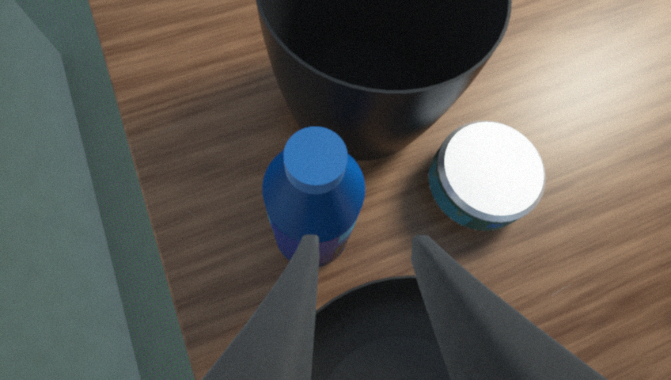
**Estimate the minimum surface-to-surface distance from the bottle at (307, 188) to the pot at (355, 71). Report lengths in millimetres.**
23

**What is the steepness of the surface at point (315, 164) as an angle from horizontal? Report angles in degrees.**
0

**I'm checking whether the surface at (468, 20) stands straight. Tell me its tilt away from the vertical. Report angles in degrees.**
5

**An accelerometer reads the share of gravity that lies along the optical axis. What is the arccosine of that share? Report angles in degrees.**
20

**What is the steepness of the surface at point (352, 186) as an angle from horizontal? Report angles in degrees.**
61

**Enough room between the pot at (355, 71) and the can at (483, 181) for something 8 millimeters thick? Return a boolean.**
True

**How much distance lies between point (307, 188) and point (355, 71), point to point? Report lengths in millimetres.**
216

